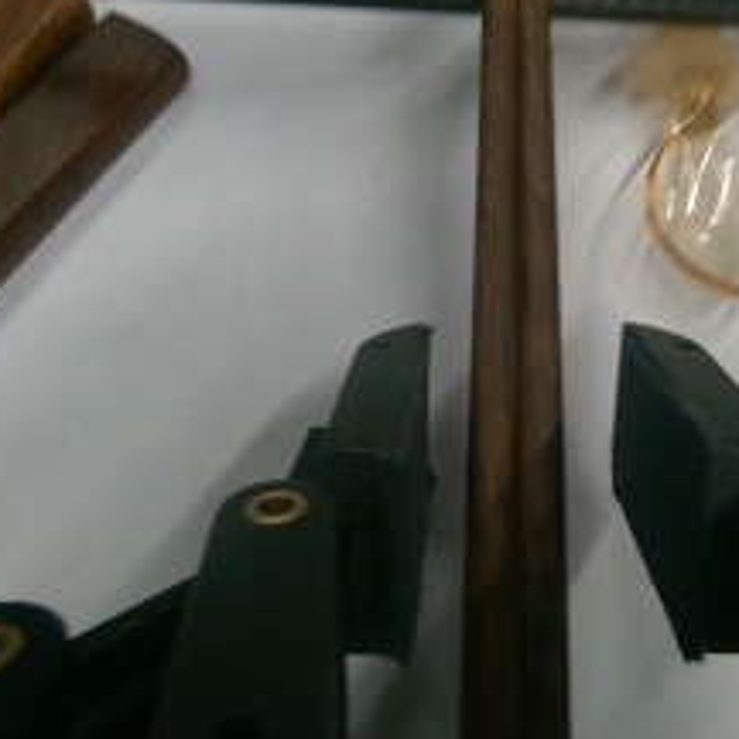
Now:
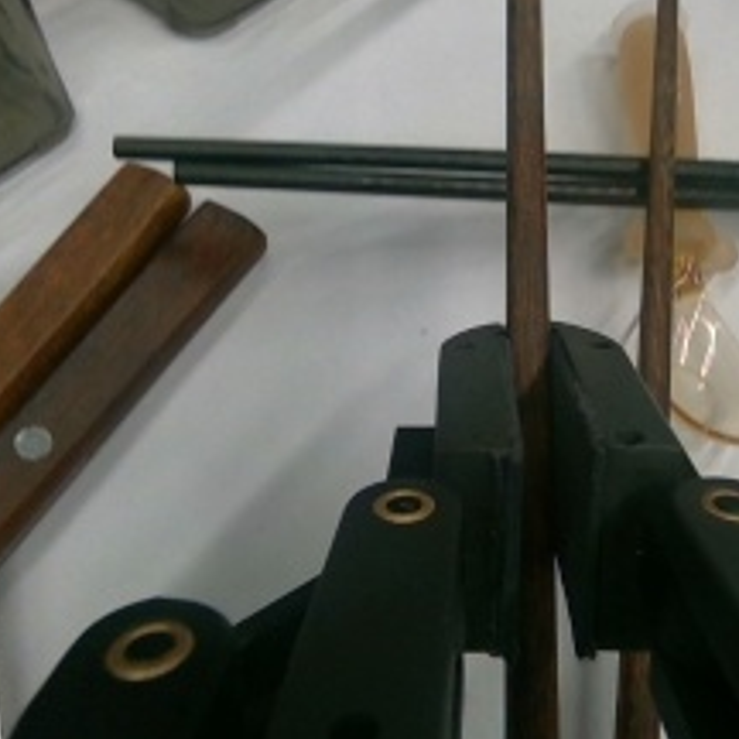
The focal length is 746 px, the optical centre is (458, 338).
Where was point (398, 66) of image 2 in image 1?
out of view
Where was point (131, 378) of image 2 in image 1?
[10, 218]
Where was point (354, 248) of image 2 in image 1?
[297, 76]
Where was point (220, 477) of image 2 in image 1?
[127, 341]
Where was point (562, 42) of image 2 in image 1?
out of view
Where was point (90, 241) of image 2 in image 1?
out of view
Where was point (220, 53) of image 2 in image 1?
out of view
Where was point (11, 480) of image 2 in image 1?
out of view
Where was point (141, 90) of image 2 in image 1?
out of view
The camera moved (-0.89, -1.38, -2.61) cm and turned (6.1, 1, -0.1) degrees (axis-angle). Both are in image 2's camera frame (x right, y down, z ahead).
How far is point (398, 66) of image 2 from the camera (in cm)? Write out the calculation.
Match in image 1: out of view, so can't triangulate
Depth by eye ≈ 20.2 cm
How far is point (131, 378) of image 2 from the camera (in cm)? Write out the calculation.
Match in image 1: (10, 218)
Lens distortion: small
Without the rotation = (10, 218) rotated by (-6.1, -1, 0.1) degrees = (-2, 297)
Disparity in x = -2 − 131 = -133 px
Pixels from centre = -2 − 458 = -460 px
Depth = (focal length × move right − pixels from centre × move ahead) ÷ disparity = (746 × (-0.89) − (-460) × (-2.61)) ÷ (-133) = (-663.94 − 1200.6) ÷ (-133) = -1864.54 ÷ (-133) = 14.0 cm
